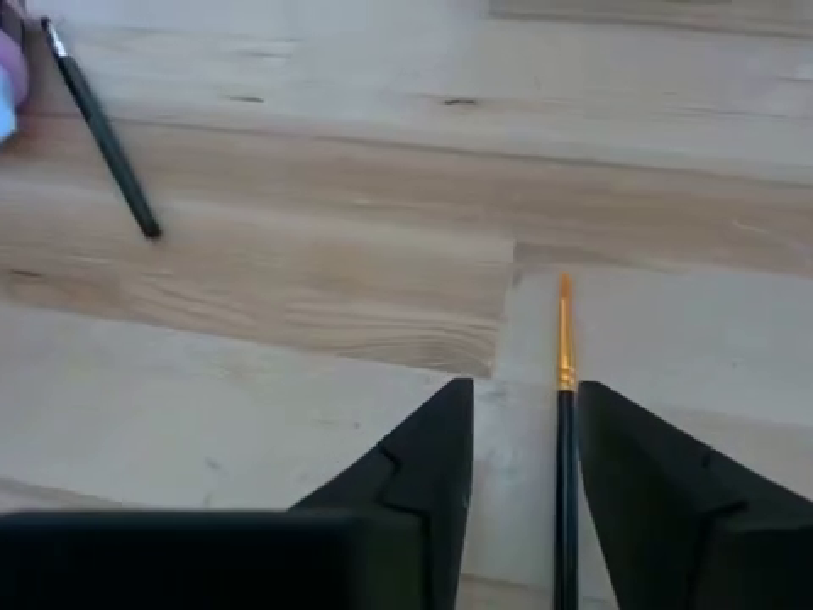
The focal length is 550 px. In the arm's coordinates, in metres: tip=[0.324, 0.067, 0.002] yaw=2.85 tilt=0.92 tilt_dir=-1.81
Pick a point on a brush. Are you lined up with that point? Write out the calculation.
Brush: pixel (564, 422)
Where the gripper would land, going straight down: (526, 435)
Offset right in the picture ≈ 0.010 m
Offset up in the picture ≈ 0.003 m
Picture right, in the arm's axes = (cos(yaw), sin(yaw)) = (cos(2.85), sin(2.85)) = (-0.958, 0.287)
Picture up, in the arm's axes = (-sin(yaw), cos(yaw)) = (-0.287, -0.958)
Move = offset right × picture right + offset up × picture up = 0.010 × (-0.958, 0.287) + 0.003 × (-0.287, -0.958) = (-0.010, 0.000) m
Target = tip + move = (0.324, 0.067) + (-0.010, 0.000) = (0.314, 0.067) m
Distance to move = √((-0.010)² + 0.000²) = 0.010 m
Lined up (within 0.02 m)? 0.010 < 0.02, so yes
